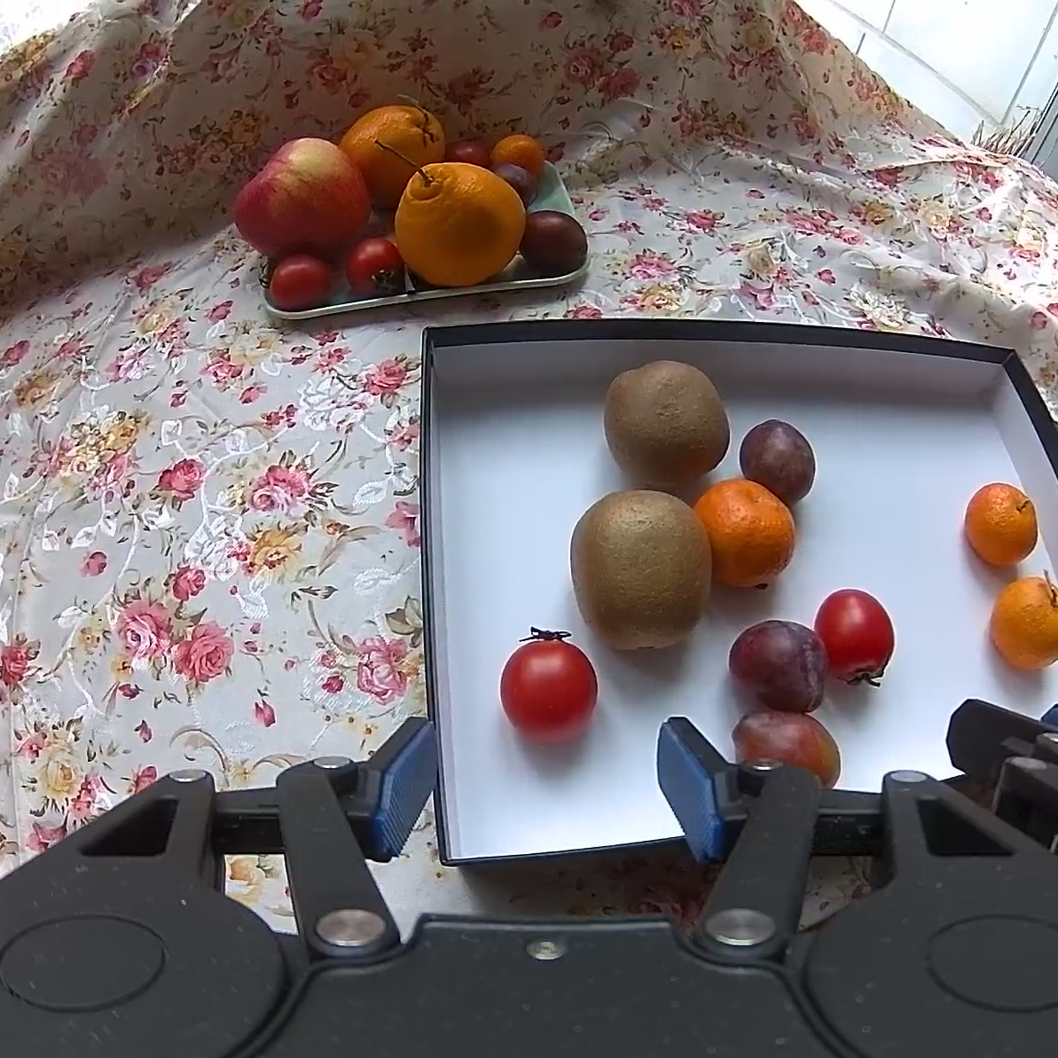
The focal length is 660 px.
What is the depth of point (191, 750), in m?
0.225
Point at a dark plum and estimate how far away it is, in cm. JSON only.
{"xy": [776, 658], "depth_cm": 22.2}
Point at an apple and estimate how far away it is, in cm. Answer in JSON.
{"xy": [309, 201], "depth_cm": 28.8}
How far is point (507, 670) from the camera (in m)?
0.225
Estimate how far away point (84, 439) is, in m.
0.285
